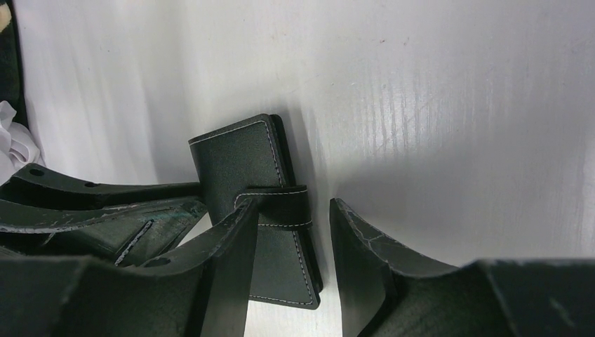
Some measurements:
viewer distance to the spot at (337, 15) ... 12.9 cm
the spot at (407, 48) distance from viewpoint ... 11.4 cm
distance from camera to the spot at (126, 146) ... 29.1 cm
